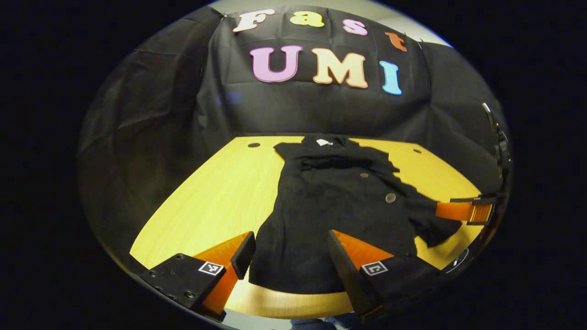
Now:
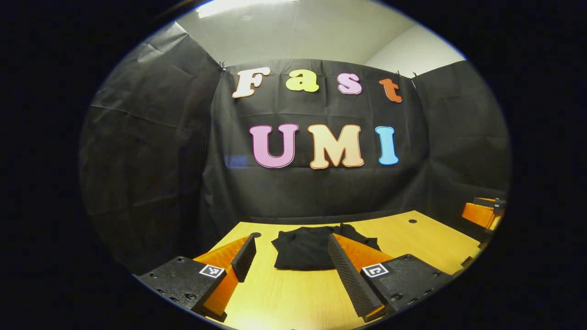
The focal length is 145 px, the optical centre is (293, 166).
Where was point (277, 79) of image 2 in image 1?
[281, 16]
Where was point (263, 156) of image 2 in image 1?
[263, 72]
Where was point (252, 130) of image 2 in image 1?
[253, 52]
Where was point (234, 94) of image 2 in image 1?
[234, 29]
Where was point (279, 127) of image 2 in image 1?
[282, 48]
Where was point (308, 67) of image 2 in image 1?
[313, 11]
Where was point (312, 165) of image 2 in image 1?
[315, 79]
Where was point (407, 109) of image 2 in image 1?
[411, 58]
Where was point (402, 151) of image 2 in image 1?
[405, 87]
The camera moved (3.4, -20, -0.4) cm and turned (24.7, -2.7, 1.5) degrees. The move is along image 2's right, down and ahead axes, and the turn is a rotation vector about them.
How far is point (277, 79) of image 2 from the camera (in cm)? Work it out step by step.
In image 1: (281, 16)
Lens distortion: too large to triangulate
Estimated depth ~ 87.2 cm
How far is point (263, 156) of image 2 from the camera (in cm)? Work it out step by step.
In image 1: (263, 72)
Lens distortion: too large to triangulate
Estimated depth ~ 85.4 cm
